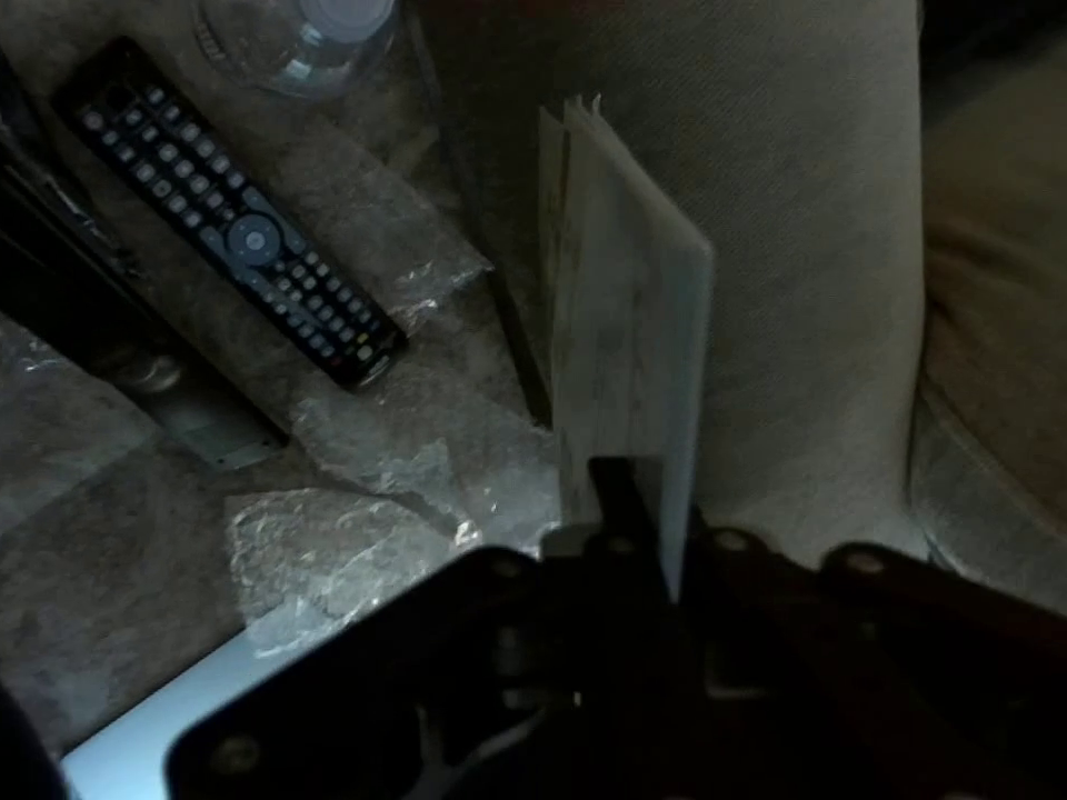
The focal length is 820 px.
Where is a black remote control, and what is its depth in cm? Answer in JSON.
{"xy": [123, 109], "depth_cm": 36.3}
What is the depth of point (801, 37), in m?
0.365
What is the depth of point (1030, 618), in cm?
10.7
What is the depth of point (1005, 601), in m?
0.112
